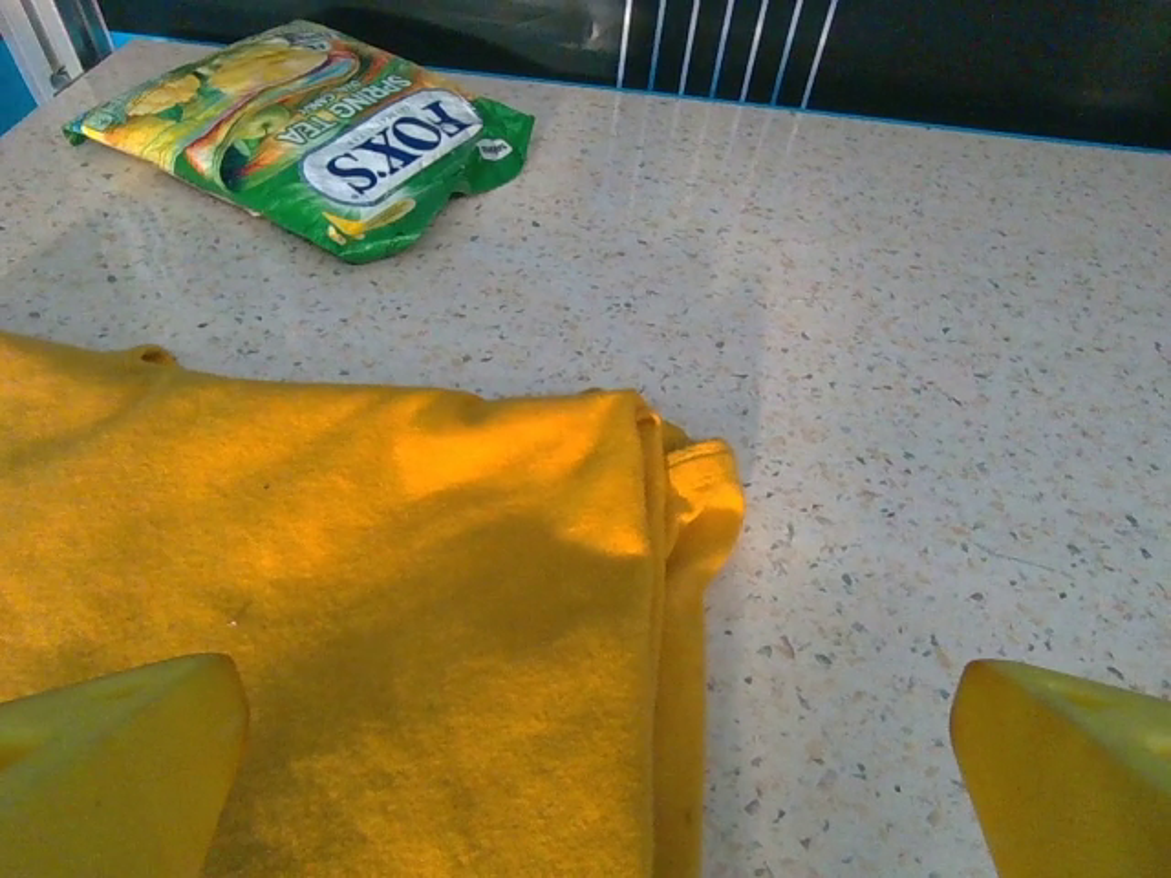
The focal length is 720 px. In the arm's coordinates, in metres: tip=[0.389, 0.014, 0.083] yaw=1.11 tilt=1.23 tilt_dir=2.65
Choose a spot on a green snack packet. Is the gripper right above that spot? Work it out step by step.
Green snack packet: at (313, 139)
Spot straight below the gripper: (568, 803)
Offset right in the image ≈ -0.110 m
Offset up in the image ≈ 0.237 m
Image right, in the arm's axes = (cos(yaw), sin(yaw)) = (cos(1.11), sin(1.11)) = (0.445, 0.896)
Image up, in the arm's axes = (-sin(yaw), cos(yaw)) = (-0.896, 0.445)
Move = offset right × image right + offset up × image up = -0.110 × (0.445, 0.896) + 0.237 × (-0.896, 0.445) = (-0.261, 0.007) m
Goal = tip + move = (0.389, 0.014) + (-0.261, 0.007) = (0.128, 0.021) m
Distance to move = √((-0.261)² + 0.007²) = 0.261 m
Lined up (within 0.02 m)? 0.261 ≥ 0.02, so no
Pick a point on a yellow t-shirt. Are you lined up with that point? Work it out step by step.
Yellow t-shirt: at (330, 586)
Spot straight below the gripper: (568, 803)
Offset right in the image ≈ -0.054 m
Offset up in the image ≈ 0.044 m
Image right, in the arm's axes = (cos(yaw), sin(yaw)) = (cos(1.11), sin(1.11)) = (0.445, 0.896)
Image up, in the arm's axes = (-sin(yaw), cos(yaw)) = (-0.896, 0.445)
Move = offset right × image right + offset up × image up = -0.054 × (0.445, 0.896) + 0.044 × (-0.896, 0.445) = (-0.063, -0.029) m
Goal = tip + move = (0.389, 0.014) + (-0.063, -0.029) = (0.326, -0.015) m
Distance to move = √((-0.063)² + (-0.029)²) = 0.069 m
Lined up (within 0.02 m)? 0.069 ≥ 0.02, so no
